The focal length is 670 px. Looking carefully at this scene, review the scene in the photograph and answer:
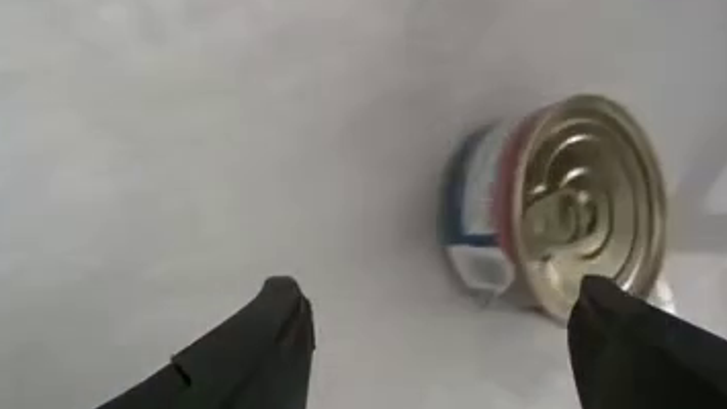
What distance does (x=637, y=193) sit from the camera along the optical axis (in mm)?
253

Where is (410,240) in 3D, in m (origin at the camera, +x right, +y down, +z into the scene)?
(0.018, 0.013, 0.247)

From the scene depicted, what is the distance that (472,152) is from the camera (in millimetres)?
262

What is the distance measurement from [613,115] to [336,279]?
12.1 cm

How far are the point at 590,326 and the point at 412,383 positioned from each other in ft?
0.52

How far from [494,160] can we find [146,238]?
0.12 metres

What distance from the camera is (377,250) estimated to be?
9.37 inches

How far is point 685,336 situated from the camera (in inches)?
3.14

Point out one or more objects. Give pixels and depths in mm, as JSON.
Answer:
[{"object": "can", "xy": [576, 207], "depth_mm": 236}]

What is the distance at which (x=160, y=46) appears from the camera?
0.650 feet

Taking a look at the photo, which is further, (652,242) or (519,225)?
(652,242)

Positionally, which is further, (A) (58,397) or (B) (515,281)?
(B) (515,281)

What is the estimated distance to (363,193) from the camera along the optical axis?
0.24 metres

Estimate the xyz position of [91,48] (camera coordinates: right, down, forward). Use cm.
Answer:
(-7.7, -4.4, 18.7)

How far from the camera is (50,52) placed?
18.1 cm

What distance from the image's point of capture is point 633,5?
332 millimetres

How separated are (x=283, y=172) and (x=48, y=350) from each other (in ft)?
0.28

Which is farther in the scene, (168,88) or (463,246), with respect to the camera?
(463,246)
